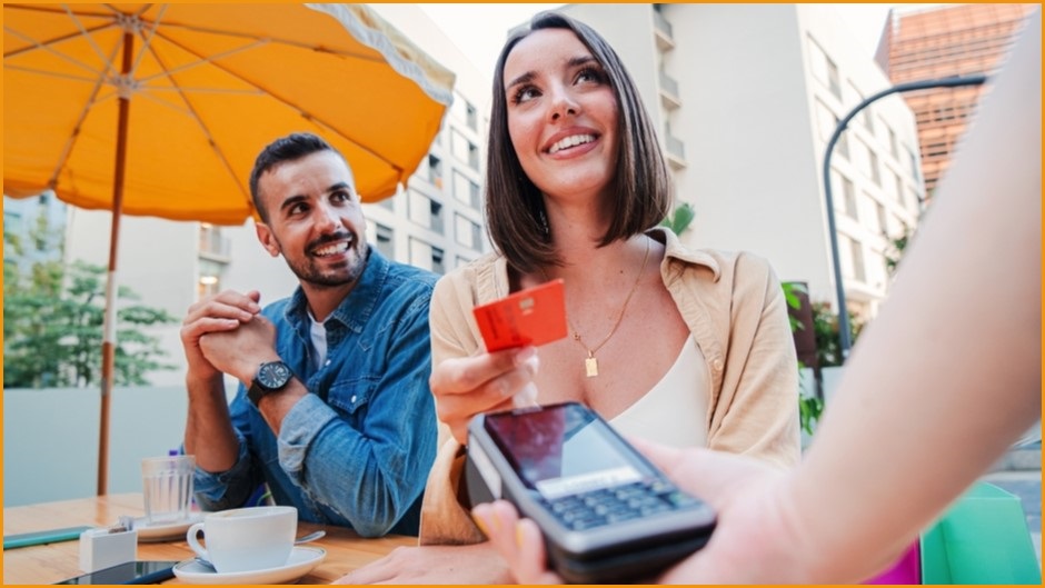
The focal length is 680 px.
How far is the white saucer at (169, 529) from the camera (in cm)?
128.0
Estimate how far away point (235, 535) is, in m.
0.92
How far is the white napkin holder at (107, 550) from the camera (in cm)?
106.5
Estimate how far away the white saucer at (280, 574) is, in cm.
89.5
